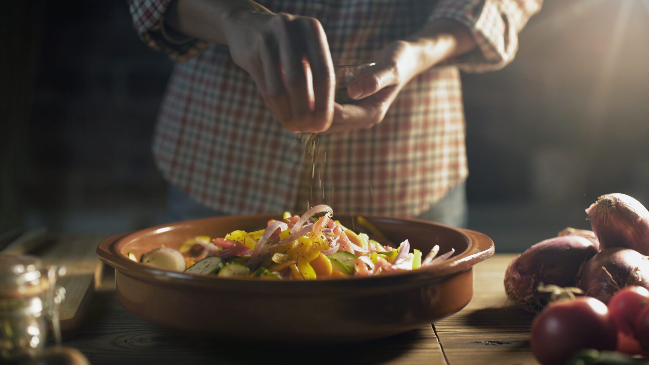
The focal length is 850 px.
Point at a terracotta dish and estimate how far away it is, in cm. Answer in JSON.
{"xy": [295, 298], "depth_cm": 65.0}
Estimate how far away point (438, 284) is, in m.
0.692
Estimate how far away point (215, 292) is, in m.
0.656
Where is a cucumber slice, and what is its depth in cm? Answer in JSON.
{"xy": [205, 265], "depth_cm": 75.5}
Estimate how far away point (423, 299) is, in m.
0.683
